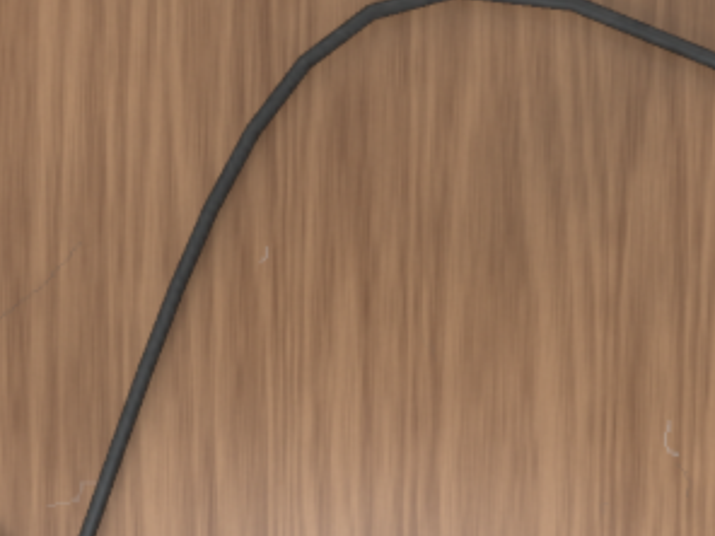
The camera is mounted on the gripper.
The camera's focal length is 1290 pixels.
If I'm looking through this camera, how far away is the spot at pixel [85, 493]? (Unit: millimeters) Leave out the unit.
238

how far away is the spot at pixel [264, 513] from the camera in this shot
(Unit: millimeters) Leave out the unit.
237

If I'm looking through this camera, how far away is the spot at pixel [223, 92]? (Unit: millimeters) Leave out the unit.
239

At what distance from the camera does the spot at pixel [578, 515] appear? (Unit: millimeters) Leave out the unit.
235

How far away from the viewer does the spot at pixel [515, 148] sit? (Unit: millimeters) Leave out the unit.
237

